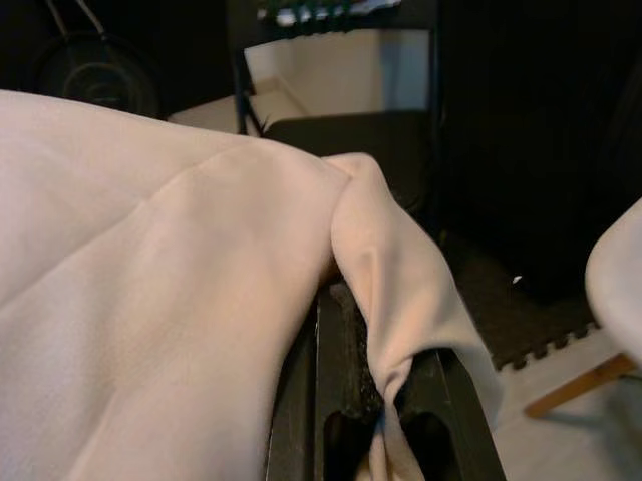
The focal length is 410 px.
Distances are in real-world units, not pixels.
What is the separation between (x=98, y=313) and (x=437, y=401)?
6.1cm

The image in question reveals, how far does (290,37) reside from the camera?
0.831 meters

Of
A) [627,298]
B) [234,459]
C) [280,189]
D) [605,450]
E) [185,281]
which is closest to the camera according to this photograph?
[234,459]

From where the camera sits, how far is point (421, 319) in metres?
0.074

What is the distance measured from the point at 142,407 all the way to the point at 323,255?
0.047m

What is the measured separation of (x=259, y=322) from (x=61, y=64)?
1.206 m

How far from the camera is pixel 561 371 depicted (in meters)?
0.847

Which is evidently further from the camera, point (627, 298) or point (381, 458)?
point (627, 298)

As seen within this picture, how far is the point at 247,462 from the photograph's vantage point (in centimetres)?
6.2

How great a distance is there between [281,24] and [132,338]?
857 mm

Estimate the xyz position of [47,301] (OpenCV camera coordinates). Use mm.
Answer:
(-51, 12, 74)

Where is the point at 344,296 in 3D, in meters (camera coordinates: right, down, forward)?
(0.005, 0.012, 0.082)

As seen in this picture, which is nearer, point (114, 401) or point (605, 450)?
point (114, 401)

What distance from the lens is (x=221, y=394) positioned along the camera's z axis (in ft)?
0.214

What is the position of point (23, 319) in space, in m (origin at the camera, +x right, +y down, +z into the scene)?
(-0.054, 0.015, 0.073)

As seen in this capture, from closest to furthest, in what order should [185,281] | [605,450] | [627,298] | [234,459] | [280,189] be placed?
[234,459]
[185,281]
[280,189]
[627,298]
[605,450]

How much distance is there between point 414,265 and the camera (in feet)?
0.276

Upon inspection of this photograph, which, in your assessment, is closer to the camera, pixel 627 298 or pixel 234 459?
pixel 234 459

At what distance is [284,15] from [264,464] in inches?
34.32

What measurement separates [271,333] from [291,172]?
0.056 meters

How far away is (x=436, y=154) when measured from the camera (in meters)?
0.786

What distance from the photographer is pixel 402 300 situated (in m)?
0.075

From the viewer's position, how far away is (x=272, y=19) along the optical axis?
810 mm
